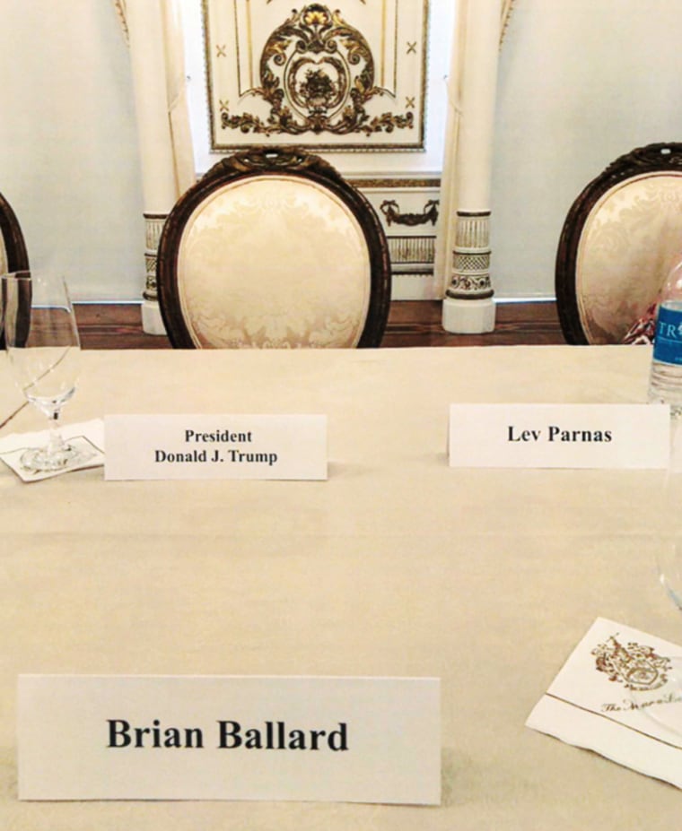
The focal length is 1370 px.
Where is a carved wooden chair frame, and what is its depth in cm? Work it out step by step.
Position in the image: (266, 168)
Opposite edges: (163, 231), (382, 231)
Apparent size = 382 - 163 = 219 px
Actual size ≈ 45.8 cm
Depth = focal length × actual size / apparent size = 1370 × 45.8 / 219 = 286.5 cm
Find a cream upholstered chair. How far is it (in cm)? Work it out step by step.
Position in the image: (274, 257)
Opposite edges: (159, 254), (389, 263)
Apparent size = √((389 - 159)² + (263 - 254)²) = 230 px
Actual size ≈ 48.2 cm
Depth = focal length × actual size / apparent size = 1370 × 48.2 / 230 = 287.1 cm
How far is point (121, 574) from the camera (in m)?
2.030
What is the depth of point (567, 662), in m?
1.917
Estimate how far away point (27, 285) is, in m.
2.223
